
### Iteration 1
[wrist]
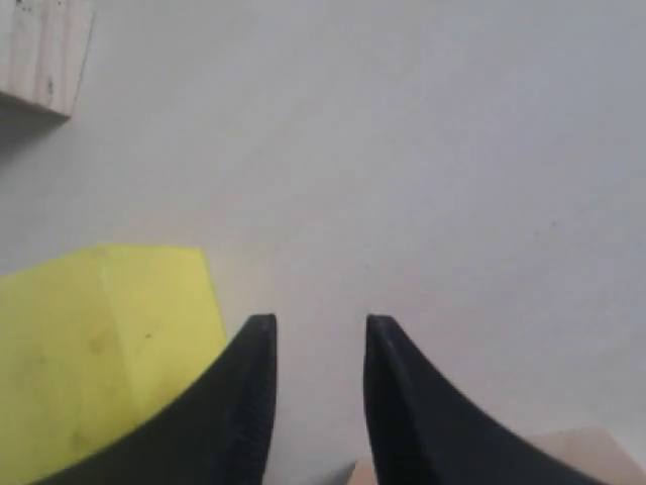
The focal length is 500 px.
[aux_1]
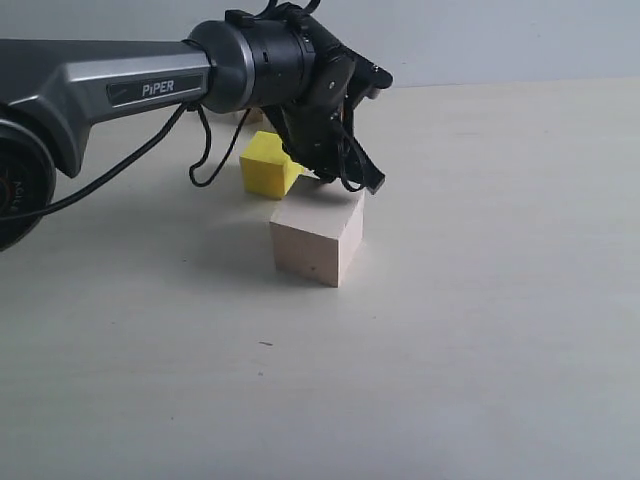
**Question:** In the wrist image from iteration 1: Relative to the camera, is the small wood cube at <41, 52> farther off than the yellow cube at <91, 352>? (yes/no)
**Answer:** yes


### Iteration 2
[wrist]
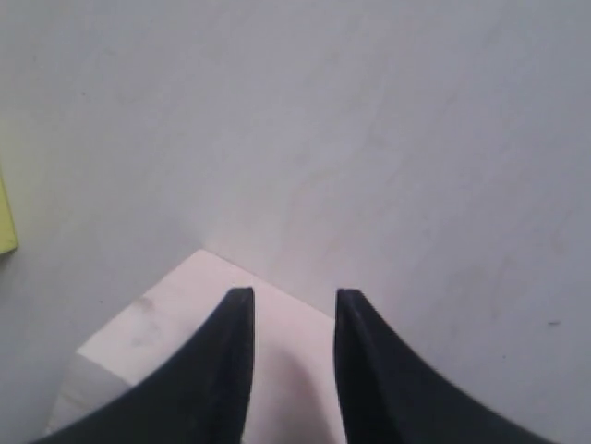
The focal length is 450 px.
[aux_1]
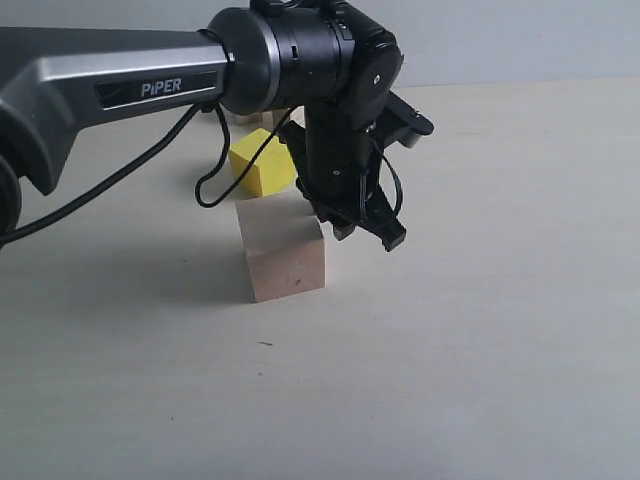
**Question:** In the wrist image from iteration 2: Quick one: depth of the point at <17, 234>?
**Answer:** 204 mm

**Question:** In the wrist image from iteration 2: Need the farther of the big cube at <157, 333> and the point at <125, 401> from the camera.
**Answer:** the big cube at <157, 333>

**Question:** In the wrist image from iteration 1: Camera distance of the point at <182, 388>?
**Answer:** 143 mm

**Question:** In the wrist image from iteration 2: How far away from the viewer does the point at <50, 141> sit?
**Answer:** 192 mm

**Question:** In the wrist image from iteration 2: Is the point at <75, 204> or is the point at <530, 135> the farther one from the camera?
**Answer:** the point at <75, 204>

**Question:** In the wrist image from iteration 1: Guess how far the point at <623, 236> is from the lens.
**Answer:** 157 mm

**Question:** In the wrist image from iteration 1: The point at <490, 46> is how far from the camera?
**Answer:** 173 mm

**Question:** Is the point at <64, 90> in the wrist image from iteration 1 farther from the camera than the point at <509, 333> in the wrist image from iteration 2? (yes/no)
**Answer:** yes

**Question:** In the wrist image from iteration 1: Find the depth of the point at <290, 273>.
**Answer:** 181 mm

